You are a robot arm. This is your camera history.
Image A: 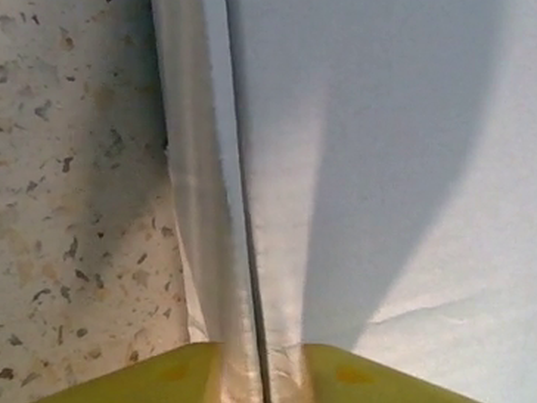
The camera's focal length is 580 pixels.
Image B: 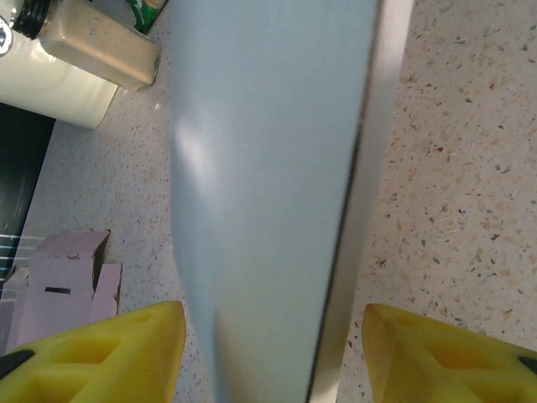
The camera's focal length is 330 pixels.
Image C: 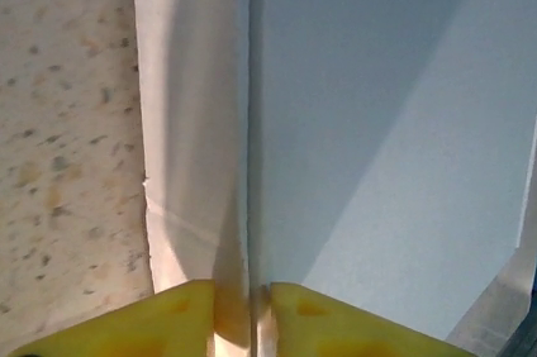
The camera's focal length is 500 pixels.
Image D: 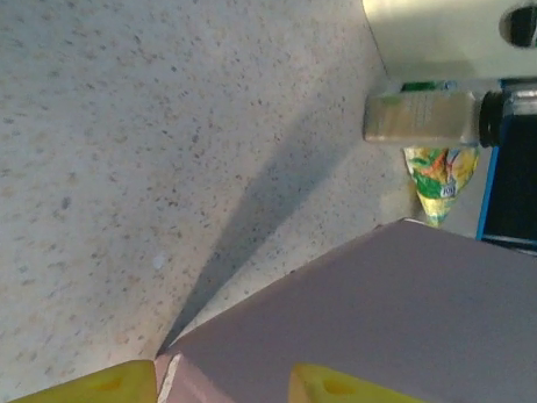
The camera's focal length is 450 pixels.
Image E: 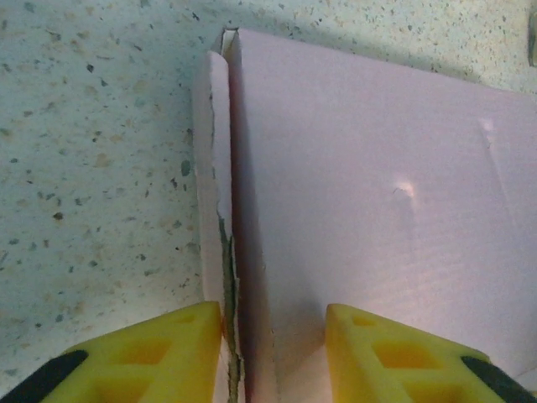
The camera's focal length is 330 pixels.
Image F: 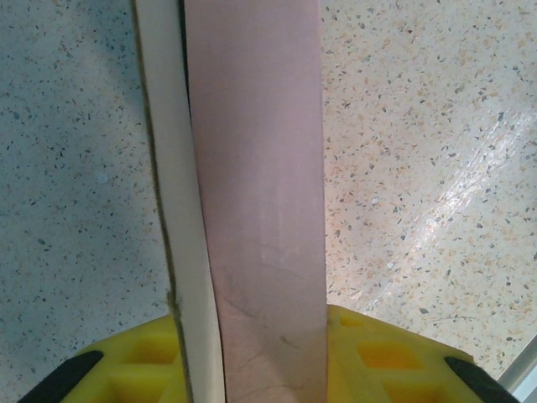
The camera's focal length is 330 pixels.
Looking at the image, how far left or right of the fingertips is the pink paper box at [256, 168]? Left by 0.4 centimetres.
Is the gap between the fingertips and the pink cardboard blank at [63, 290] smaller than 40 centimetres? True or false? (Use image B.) True.
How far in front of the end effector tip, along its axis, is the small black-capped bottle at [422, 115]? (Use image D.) About 29.7 centimetres.
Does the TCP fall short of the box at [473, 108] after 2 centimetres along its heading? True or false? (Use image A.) True.
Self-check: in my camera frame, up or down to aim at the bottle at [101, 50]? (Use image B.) Up.
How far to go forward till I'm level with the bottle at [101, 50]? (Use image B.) About 22.4 centimetres.
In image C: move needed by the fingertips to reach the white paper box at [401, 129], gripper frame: Right by 3.7 centimetres, up by 1.9 centimetres, forward by 3.8 centimetres.
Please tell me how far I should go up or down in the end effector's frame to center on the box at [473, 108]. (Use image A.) Up by 2.6 centimetres.
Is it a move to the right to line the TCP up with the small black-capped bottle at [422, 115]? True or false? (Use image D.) True.
